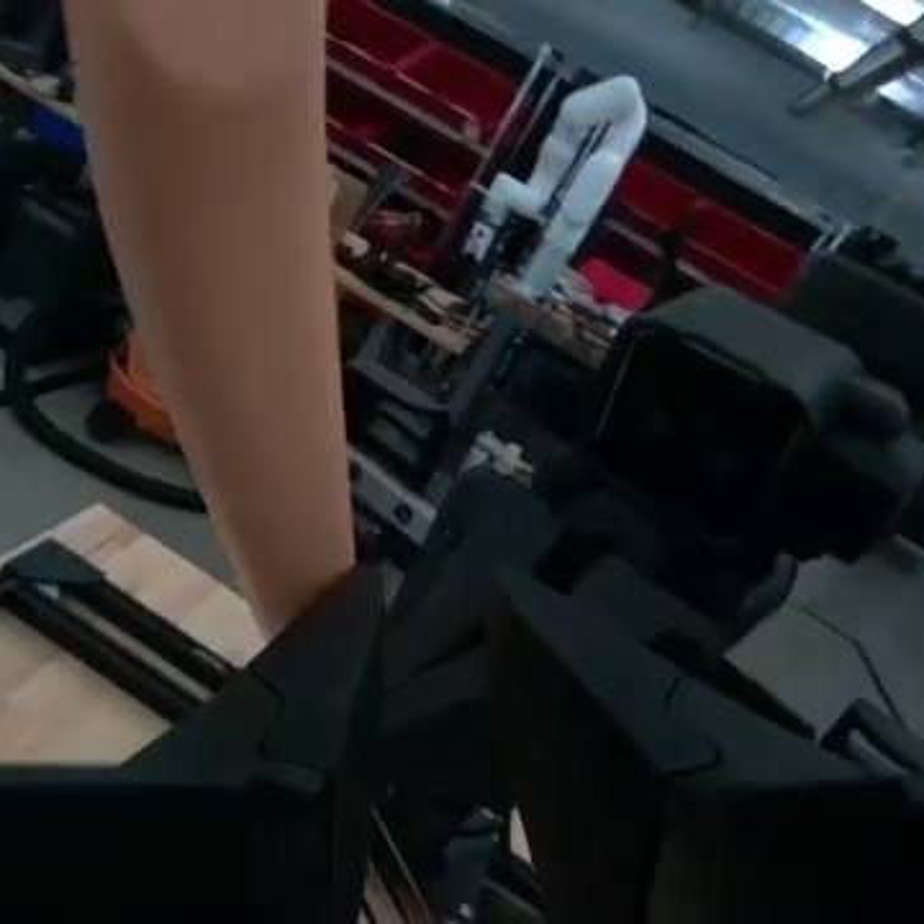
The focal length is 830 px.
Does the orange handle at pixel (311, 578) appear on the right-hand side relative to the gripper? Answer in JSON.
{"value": false}
